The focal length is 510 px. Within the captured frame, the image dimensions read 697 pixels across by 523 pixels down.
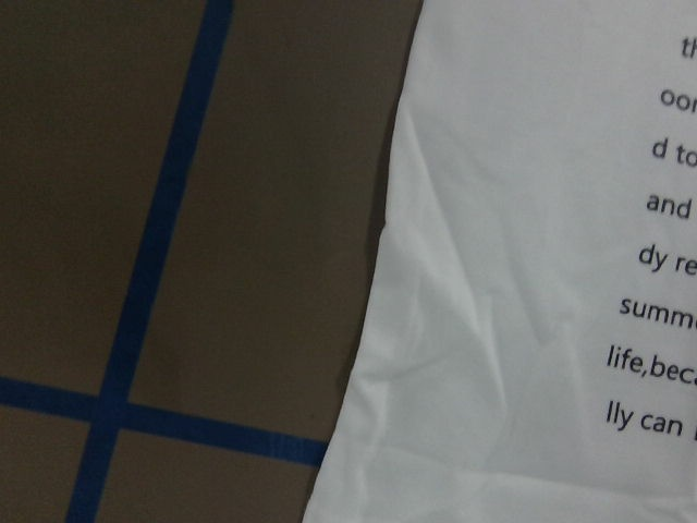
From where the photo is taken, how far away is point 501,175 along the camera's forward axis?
18.7cm

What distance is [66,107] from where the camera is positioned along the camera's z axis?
17.7 cm

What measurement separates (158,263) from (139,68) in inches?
2.71

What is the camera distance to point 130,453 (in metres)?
0.174

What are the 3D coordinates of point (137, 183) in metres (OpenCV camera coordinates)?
(-0.075, -0.029, 0.181)

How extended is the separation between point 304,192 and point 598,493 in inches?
6.19

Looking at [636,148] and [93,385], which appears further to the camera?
[636,148]

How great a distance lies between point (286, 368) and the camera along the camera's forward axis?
0.184m

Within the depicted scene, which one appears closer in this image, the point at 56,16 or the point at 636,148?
the point at 56,16

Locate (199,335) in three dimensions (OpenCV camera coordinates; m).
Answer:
(-0.053, 0.025, 0.181)

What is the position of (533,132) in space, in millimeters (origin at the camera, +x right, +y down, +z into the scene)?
(69, -49, 189)

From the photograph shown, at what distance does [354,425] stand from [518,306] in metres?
0.074

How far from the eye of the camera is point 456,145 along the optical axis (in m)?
0.186

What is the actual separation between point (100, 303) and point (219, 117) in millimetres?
78

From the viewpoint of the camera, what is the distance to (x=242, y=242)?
186 millimetres

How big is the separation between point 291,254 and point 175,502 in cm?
9.6

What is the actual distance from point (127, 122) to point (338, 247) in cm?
8.7

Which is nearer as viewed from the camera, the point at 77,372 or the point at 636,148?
the point at 77,372

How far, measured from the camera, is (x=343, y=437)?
0.595 ft

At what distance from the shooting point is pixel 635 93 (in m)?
0.195

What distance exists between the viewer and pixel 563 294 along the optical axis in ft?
0.616
